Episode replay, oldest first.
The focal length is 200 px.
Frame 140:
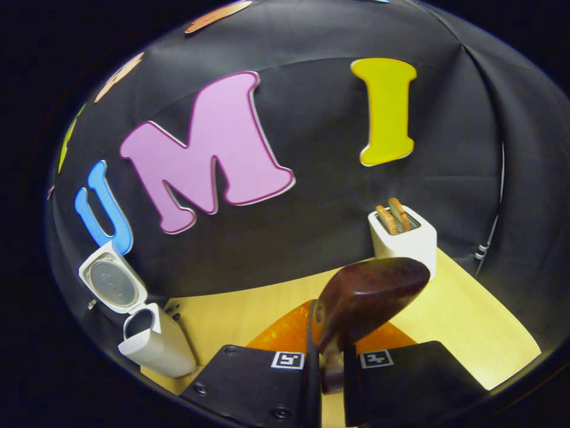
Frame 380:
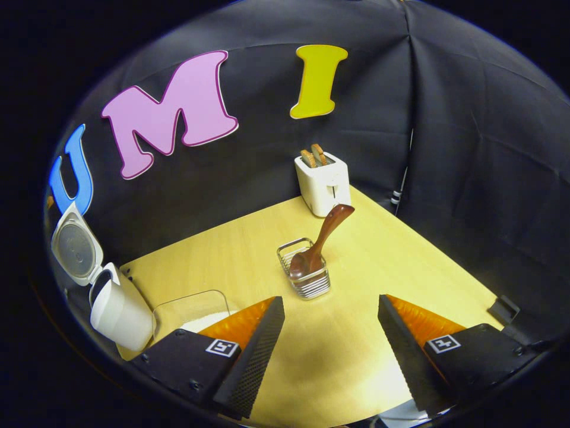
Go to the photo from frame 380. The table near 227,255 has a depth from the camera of 555 millimetres.
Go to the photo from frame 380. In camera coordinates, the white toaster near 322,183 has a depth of 516 millimetres.
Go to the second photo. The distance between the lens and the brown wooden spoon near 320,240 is 318 millimetres.
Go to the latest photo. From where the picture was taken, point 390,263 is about 399 millimetres away.
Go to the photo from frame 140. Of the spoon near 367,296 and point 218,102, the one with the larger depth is point 218,102.
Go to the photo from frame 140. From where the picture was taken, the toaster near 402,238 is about 348 millimetres away.
